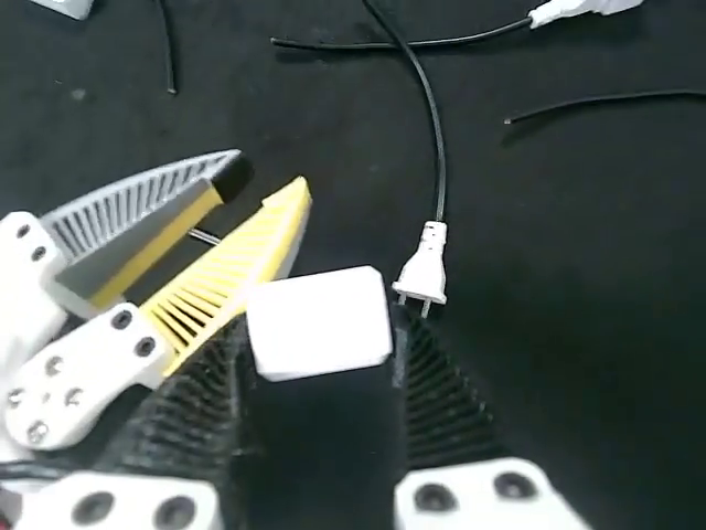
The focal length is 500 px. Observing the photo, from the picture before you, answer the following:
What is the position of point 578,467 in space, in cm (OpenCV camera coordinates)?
(11.1, 10.0, 24.1)

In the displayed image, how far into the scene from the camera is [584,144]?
0.833 feet

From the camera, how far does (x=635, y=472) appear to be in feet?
0.785

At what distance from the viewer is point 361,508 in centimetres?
24.5

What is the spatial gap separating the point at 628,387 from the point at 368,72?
0.665 ft

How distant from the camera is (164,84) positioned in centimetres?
26.8

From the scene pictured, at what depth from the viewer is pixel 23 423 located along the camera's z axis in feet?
0.404

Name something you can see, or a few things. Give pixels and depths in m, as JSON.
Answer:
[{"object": "black lead", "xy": [425, 265], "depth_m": 0.239}, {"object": "white rectangular plastic socket block", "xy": [320, 315], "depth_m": 0.123}, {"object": "black cloth-covered table", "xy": [596, 331], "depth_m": 0.246}]

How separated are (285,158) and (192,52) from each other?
0.253 ft

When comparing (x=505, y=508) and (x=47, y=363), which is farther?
(x=47, y=363)

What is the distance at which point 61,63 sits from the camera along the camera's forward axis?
27.3 cm

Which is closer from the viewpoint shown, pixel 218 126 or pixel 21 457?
pixel 21 457

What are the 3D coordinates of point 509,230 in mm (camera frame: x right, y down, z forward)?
(82, -14, 252)

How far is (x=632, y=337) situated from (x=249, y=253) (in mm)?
192

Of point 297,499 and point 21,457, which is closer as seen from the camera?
point 21,457

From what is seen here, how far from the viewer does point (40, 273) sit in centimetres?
14.6

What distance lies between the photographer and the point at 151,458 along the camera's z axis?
8.3cm

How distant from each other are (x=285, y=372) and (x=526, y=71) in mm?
214
